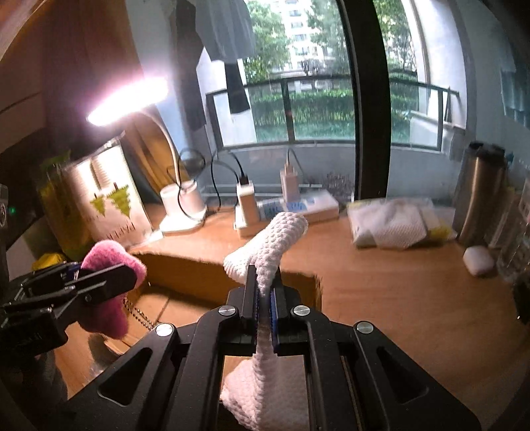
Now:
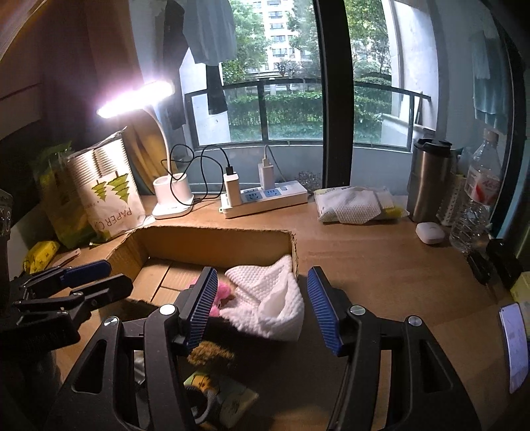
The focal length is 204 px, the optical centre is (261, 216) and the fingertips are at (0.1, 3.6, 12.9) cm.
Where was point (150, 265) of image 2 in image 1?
[149, 293]
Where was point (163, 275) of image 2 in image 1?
[162, 307]
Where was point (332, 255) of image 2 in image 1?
[366, 293]
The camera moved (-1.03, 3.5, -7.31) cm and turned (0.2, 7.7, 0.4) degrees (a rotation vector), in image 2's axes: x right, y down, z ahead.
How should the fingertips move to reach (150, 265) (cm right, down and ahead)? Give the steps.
Match in image 1: (149, 293)
Lens distortion: too large to triangulate
Depth ≈ 30.9 cm
Right of the camera ≈ -19.2 cm
Down from the camera ≈ 8.4 cm
From the fingertips = (right, down, depth) − fingertips = (-19.2, 8.4, 30.9) − (0.1, 3.6, 12.9) = (-19.3, 4.8, 18.0) cm
Between the fingers? no
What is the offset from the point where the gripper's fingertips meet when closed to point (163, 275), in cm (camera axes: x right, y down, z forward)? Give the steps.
Match in image 1: (162, 307)
Lens distortion: too large to triangulate
Depth ≈ 29.1 cm
Right of the camera ≈ -15.8 cm
Down from the camera ≈ 9.4 cm
From the fingertips = (right, down, depth) − fingertips = (-15.8, 9.4, 29.1) − (0.1, 3.6, 12.9) = (-15.9, 5.8, 16.2) cm
Between the fingers? no
